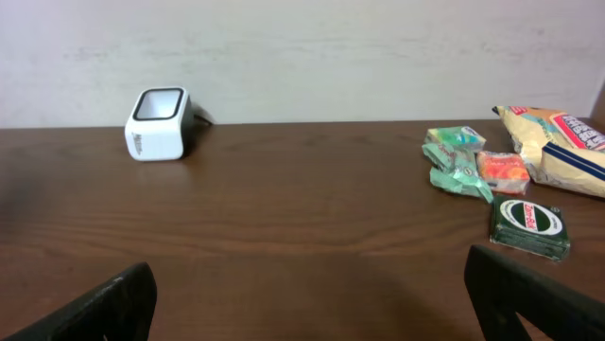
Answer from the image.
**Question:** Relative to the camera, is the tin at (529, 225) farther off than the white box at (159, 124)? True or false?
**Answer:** false

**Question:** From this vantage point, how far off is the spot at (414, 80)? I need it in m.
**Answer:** ~0.573 metres

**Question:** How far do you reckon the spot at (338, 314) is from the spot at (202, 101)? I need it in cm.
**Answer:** ~48.0 centimetres

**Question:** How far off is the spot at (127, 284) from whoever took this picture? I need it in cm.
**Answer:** ~8.2 centimetres

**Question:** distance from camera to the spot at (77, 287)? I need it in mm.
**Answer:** ~293 millimetres

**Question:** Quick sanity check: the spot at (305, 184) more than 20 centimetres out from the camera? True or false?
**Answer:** true

